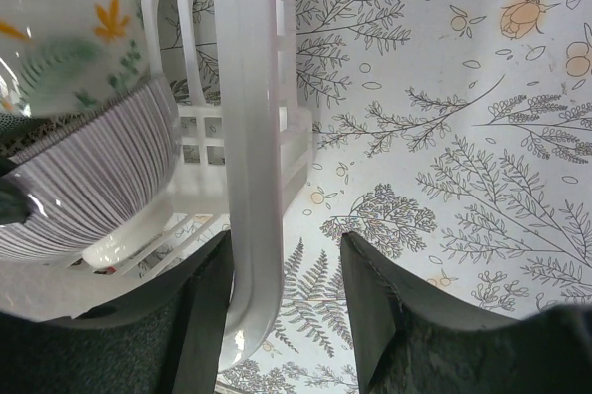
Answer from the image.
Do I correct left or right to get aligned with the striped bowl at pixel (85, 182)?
Left, judging by the image.
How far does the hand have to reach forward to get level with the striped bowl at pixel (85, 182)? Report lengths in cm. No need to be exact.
About 1 cm.
